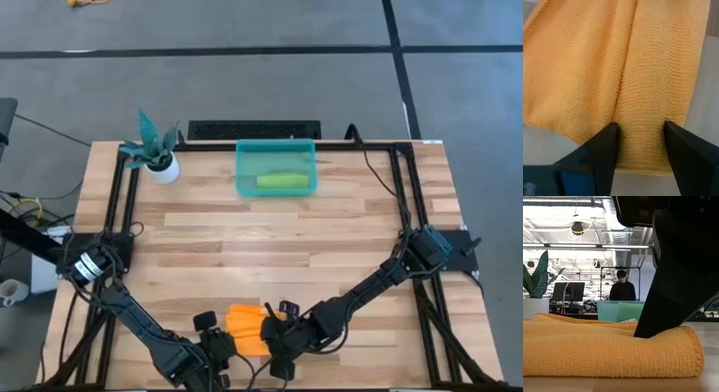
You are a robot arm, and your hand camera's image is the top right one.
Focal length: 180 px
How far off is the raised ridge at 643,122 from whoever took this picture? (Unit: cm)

10.8cm

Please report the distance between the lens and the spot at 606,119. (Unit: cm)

11.5cm

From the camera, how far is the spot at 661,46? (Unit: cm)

11.8cm

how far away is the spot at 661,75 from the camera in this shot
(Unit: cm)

11.4cm

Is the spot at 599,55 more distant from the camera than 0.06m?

yep

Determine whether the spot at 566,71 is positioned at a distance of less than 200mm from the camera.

yep

